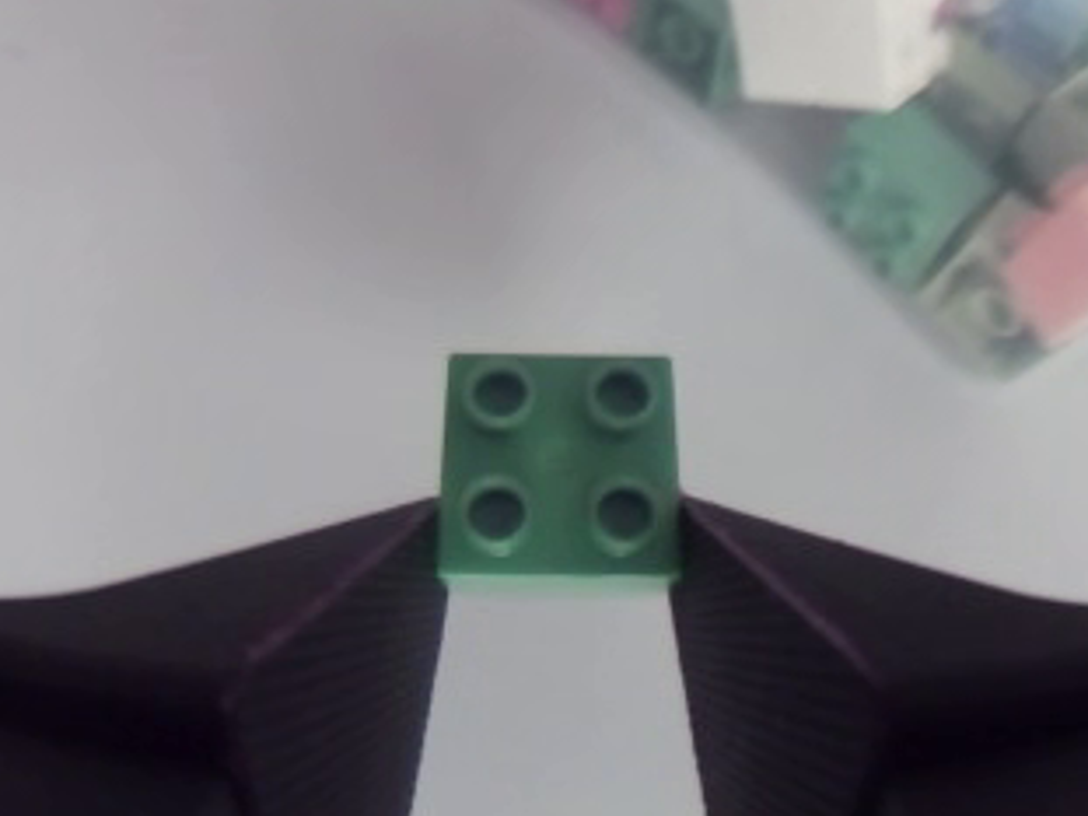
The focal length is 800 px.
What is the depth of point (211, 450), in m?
0.152
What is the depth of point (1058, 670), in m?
0.037
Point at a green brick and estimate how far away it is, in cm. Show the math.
Position in the image: (557, 460)
Edges: (442, 465), (676, 465)
Apparent span = 676 - 442 = 234 px
Real span ≈ 3.0 cm
Depth = focal length × real span / apparent span = 800 × 3.0 / 234 = 10.3 cm
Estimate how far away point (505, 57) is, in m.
0.209
